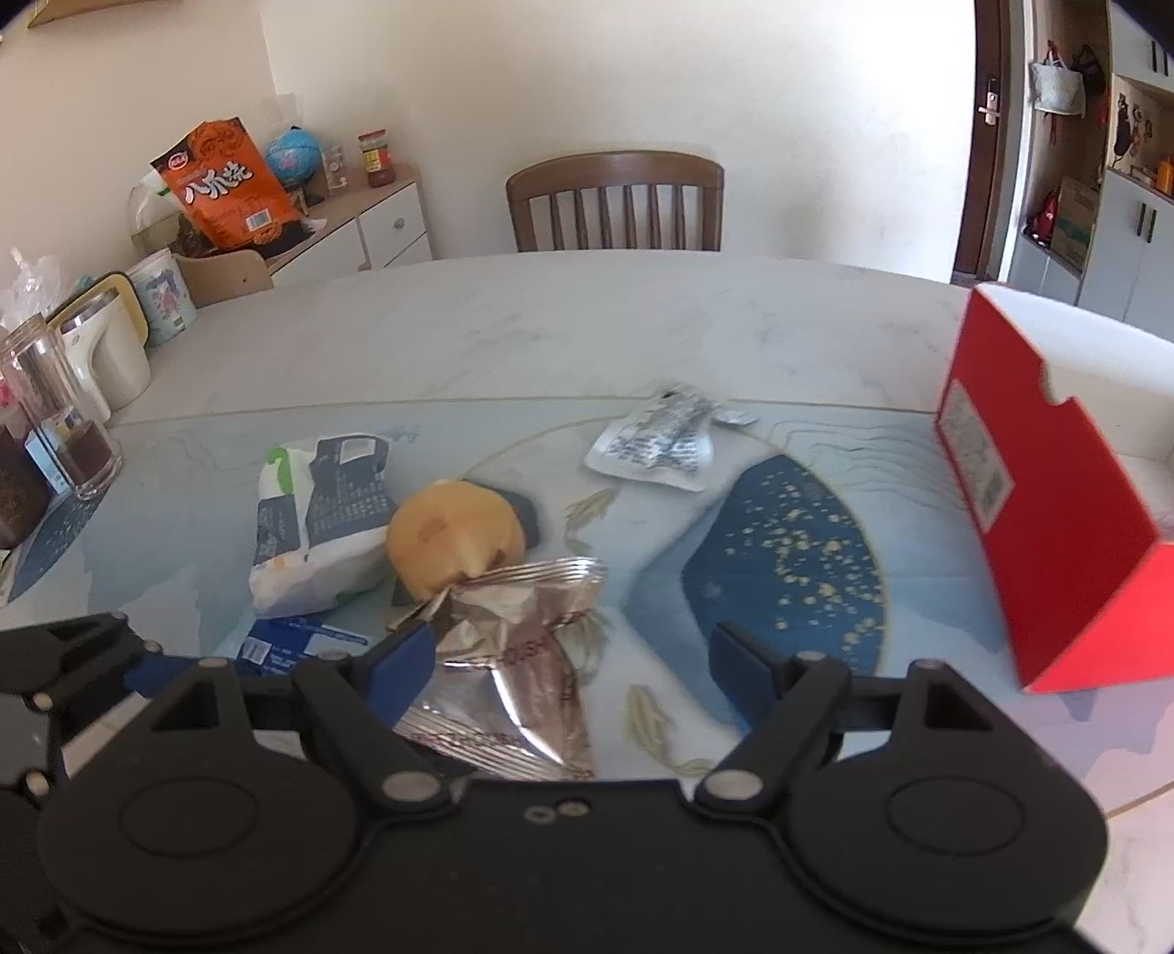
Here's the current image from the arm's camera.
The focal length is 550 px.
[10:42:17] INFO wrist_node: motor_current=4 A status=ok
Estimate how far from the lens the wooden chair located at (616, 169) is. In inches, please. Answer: About 38.5 in
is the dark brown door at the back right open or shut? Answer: it looks shut
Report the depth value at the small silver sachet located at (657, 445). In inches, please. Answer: About 12.1 in
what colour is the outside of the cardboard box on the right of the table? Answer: the outside of the box is red.
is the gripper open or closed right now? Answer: the gripper is open, with a gap between its two fingers.
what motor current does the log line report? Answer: the log line reports a motor current of 4 A.
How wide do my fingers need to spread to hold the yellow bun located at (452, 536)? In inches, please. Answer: About 2.2 in
